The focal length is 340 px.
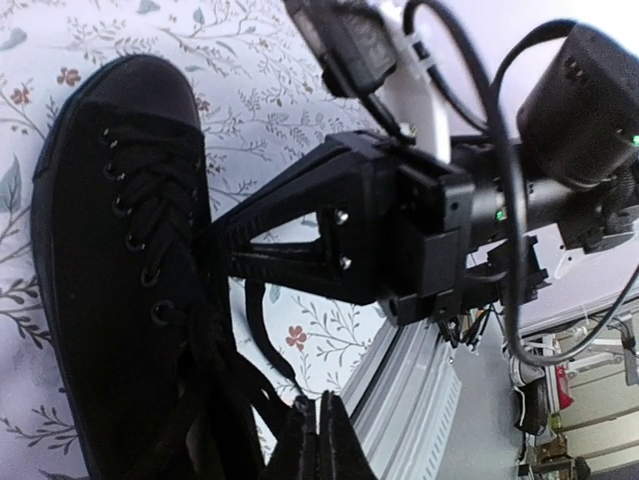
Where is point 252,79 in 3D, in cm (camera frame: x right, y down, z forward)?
(-6.2, -14.9, 30.0)

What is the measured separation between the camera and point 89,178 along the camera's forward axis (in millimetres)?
120

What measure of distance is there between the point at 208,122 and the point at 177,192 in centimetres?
11.6

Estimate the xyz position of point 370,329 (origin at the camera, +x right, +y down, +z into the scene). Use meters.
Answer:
(0.049, 0.084, 0.295)

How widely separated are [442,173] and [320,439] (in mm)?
95

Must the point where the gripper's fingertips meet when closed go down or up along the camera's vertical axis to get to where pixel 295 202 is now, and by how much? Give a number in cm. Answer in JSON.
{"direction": "up", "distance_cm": 6.5}

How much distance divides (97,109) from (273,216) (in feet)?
0.326

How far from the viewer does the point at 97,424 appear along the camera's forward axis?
9.5cm

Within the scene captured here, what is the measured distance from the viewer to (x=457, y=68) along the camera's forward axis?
1.789ft

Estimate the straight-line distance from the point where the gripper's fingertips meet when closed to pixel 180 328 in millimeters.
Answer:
65

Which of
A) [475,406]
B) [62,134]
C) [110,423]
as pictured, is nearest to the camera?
[110,423]

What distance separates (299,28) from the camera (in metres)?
0.122

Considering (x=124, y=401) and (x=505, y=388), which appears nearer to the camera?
(x=124, y=401)

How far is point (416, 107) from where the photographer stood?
0.426 ft

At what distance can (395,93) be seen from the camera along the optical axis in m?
0.136

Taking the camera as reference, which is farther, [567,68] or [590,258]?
[590,258]

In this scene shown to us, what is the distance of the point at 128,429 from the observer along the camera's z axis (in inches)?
3.98

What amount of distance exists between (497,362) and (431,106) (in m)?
0.627

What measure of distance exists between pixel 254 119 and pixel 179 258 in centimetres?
18.3

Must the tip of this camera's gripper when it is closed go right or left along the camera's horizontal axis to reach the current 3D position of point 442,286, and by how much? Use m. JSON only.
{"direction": "right", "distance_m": 0.048}

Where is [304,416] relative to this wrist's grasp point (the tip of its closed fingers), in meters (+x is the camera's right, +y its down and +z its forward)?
(-0.003, -0.006, -0.016)

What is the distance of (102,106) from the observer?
5.14 inches

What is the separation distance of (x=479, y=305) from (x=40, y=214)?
497mm

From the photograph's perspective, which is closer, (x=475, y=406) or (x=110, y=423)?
(x=110, y=423)

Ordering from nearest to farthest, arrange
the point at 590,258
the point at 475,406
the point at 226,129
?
the point at 226,129 < the point at 475,406 < the point at 590,258

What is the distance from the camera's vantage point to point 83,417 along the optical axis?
0.093 metres

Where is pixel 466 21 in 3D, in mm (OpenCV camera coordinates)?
(279, -397, 505)
